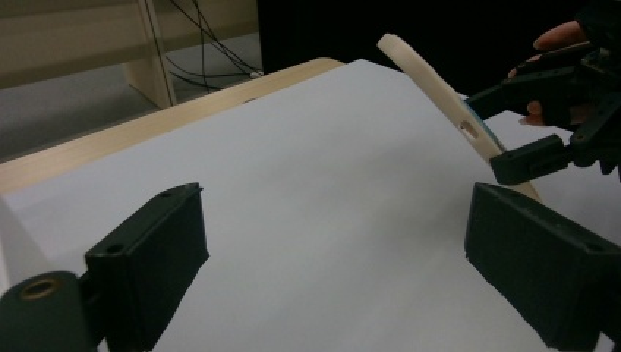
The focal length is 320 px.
Estimate the camera's range to the case @ x=440, y=94. I need it in centimetres.
about 19.4 cm
How far off is the surface at x=214, y=275 from whoever took this picture? I need it in centimetres.
about 25.1 cm
Quick one: depth of the surface at x=141, y=165? I need it in centimetres.
about 35.2 cm
Which is closest to the camera between the surface at x=399, y=330 and the surface at x=103, y=211?
the surface at x=399, y=330
